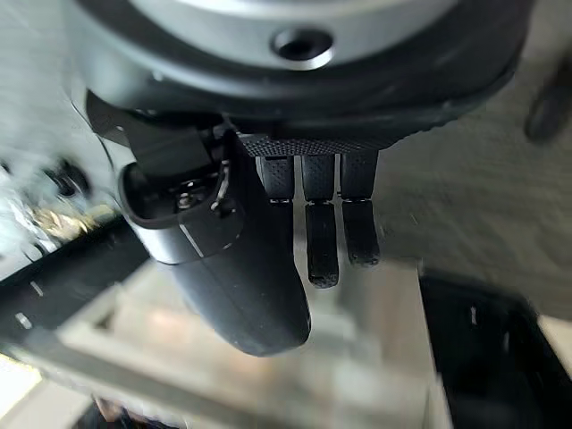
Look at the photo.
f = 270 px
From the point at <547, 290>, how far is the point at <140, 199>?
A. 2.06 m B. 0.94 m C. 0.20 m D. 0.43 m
B
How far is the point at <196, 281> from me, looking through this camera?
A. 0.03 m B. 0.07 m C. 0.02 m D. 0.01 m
B
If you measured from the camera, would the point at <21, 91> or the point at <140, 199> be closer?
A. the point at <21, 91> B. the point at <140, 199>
B
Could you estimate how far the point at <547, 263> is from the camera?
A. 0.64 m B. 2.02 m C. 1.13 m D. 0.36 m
A
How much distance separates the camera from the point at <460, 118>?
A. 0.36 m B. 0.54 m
B
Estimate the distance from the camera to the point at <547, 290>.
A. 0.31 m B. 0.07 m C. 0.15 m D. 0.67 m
D
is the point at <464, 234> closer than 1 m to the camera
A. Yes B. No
A
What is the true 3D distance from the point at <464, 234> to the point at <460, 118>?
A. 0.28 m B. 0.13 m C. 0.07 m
A
